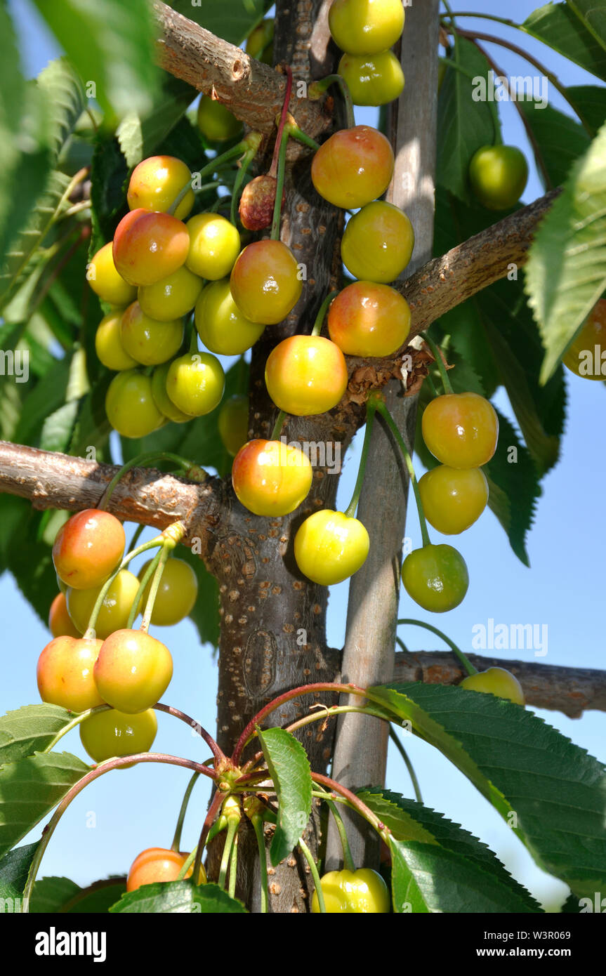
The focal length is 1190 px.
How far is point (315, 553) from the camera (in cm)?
29.7
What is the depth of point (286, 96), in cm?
31.5
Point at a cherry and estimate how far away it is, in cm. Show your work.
Location: (352, 167)
Edges: (323, 196), (383, 135)
Apparent size = √((383 - 323)² + (196 - 135)²) = 86 px
Physical size ≈ 2.1 cm
Distance = focal length · physical size / apparent size = 1190 · 2.1 / 86 = 29.1 cm
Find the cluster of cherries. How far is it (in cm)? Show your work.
Location: (109, 635)
Edges: (104, 510), (113, 755)
Apparent size = √((113 - 104)² + (755 - 510)²) = 245 px
Physical size ≈ 6.3 cm
Distance = focal length · physical size / apparent size = 1190 · 6.3 / 245 = 30.6 cm
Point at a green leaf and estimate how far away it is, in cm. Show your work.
Location: (440, 833)
Edges: (362, 790), (540, 908)
Apparent size = √((540 - 362)² + (908 - 790)²) = 214 px
Physical size ≈ 5.2 cm
Distance = focal length · physical size / apparent size = 1190 · 5.2 / 214 = 28.9 cm
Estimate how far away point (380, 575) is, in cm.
32.1
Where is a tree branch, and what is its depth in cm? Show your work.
Location: (528, 675)
Edges: (395, 661), (604, 694)
Apparent size = √((604 - 395)² + (694 - 661)²) = 212 px
Physical size ≈ 6.7 cm
Distance = focal length · physical size / apparent size = 1190 · 6.7 / 212 = 37.6 cm
